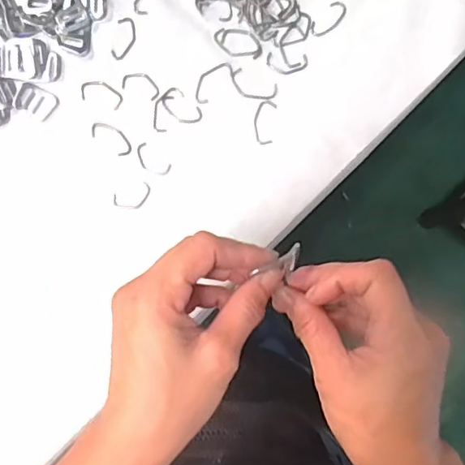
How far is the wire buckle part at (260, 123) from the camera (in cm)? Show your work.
Opposite edges: (265, 100), (261, 145)
Actual size ≈ 3.7 cm
Size in the image = sqrt((265 - 261)^2 + (145 - 100)^2) = 45 px
Focal length ≈ 550 px
Depth = focal length * actual size / size in the image = 550 * 3.7 / 45 = 45.2 cm
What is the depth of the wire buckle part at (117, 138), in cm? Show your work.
Opposite edges: (92, 124), (131, 151)
Actual size ≈ 3.9 cm
Size in the image = sqrt((131 - 92)^2 + (151 - 124)^2) = 47 px
Depth = focal length * actual size / size in the image = 550 * 3.9 / 47 = 45.6 cm
